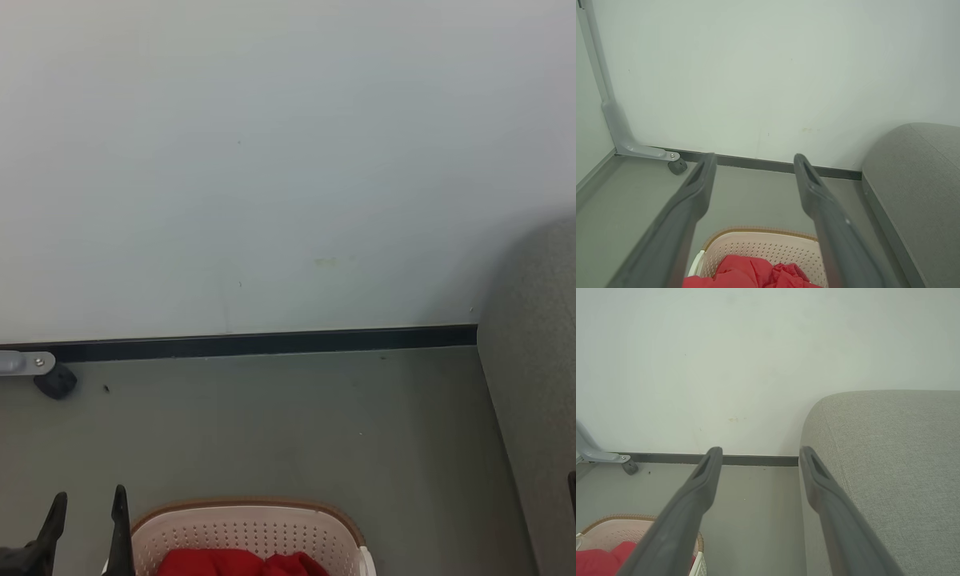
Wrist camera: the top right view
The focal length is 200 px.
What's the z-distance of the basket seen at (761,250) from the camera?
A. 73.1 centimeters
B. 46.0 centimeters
B
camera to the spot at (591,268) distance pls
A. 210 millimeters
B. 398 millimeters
B
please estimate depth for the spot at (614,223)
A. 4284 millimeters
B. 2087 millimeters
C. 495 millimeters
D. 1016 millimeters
C
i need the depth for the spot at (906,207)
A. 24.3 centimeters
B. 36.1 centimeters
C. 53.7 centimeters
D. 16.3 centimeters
C
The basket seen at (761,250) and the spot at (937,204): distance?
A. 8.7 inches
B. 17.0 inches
B
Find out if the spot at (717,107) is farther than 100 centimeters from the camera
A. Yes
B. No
B
